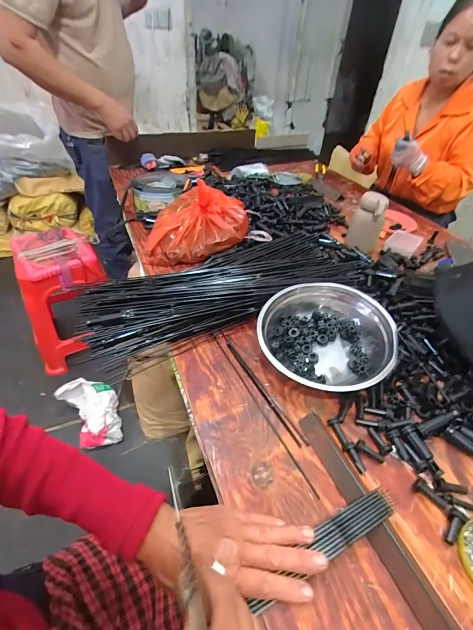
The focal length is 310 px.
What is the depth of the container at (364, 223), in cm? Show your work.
Opposite edges: (378, 192), (357, 249)
Actual span ≈ 15.7 cm
Span in pixels = √((378 − 357)² + (249 − 192)²) = 61 px
Depth = focal length × actual span / span in pixels = 310 × 15.7 / 61 = 79.8 cm
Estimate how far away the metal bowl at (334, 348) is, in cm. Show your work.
Opposite edges: (257, 337), (397, 337)
Actual span ≈ 23.9 cm
Span in pixels = 397 − 257 = 140 px
Depth = focal length × actual span / span in pixels = 310 × 23.9 / 140 = 52.9 cm
